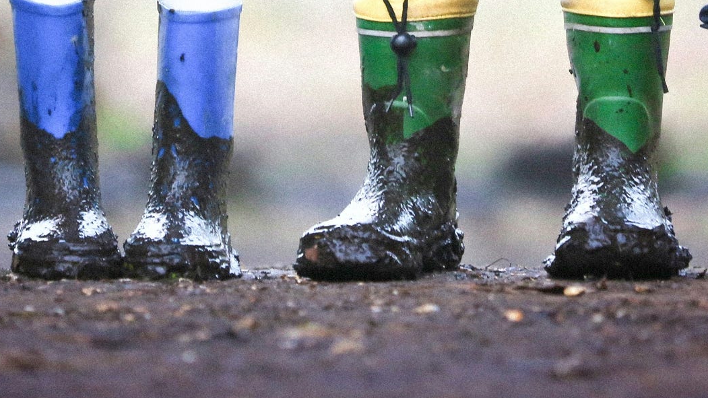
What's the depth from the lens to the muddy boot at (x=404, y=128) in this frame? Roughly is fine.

5ft

